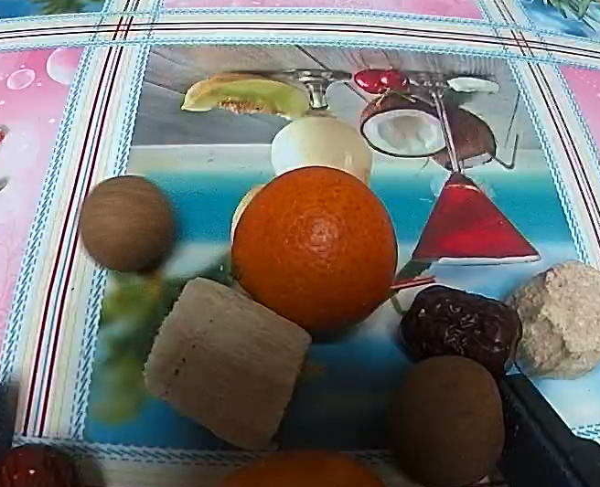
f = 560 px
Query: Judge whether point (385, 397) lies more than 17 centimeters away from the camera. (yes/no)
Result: no
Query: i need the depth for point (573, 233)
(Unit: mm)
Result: 146 millimeters
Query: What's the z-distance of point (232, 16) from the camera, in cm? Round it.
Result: 19 centimeters
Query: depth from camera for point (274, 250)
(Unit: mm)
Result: 105 millimeters
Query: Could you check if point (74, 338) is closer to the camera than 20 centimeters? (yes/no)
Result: yes
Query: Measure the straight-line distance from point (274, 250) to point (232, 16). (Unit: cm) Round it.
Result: 12 centimeters
